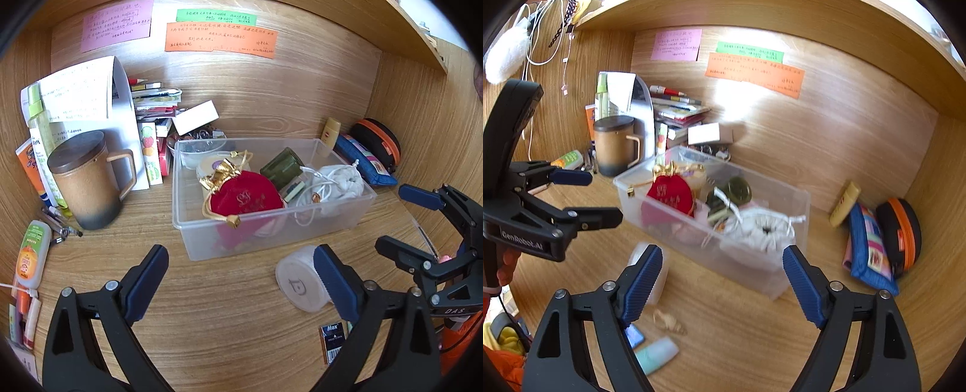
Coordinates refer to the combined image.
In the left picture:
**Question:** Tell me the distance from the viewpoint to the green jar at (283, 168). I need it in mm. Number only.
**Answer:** 235

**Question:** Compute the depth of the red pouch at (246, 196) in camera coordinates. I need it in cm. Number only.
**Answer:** 18.6

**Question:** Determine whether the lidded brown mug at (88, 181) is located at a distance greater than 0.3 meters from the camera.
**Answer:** no

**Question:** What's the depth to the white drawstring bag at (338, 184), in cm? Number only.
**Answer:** 19.4

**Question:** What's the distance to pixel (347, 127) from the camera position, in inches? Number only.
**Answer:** 17.3

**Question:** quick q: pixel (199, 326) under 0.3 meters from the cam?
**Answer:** yes

